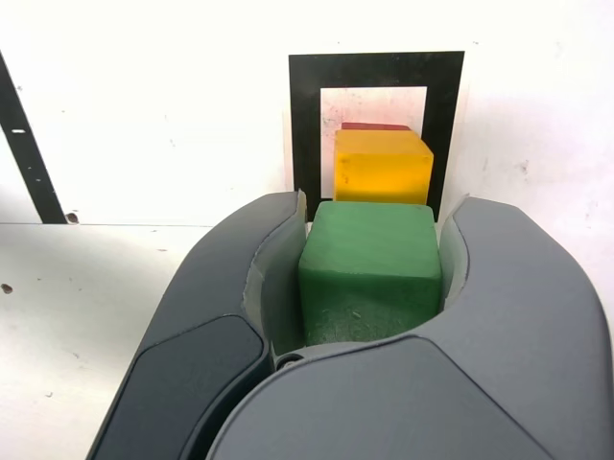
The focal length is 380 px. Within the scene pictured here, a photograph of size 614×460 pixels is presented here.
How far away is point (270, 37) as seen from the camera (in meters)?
0.21

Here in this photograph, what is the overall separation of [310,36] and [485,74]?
101mm

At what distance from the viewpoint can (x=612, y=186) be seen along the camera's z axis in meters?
0.24

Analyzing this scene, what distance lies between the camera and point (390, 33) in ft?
0.66

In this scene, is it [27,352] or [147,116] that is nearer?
[147,116]

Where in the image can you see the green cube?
[370, 259]

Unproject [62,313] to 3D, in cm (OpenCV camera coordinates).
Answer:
(-20.8, 7.2, 31.9)

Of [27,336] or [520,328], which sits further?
[27,336]

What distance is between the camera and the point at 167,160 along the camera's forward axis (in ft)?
0.81

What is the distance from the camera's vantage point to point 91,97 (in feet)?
0.75

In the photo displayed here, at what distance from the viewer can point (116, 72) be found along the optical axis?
0.22 m

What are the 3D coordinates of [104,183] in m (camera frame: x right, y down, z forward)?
(-0.138, -0.032, 0.257)

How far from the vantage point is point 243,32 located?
0.678 feet

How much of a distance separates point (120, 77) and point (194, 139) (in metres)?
0.06

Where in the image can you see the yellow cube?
(385, 172)

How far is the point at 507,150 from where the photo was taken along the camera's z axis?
0.753 feet

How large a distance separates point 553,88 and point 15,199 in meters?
0.36

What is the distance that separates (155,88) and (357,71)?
4.73 inches

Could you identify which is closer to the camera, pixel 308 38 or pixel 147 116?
pixel 308 38
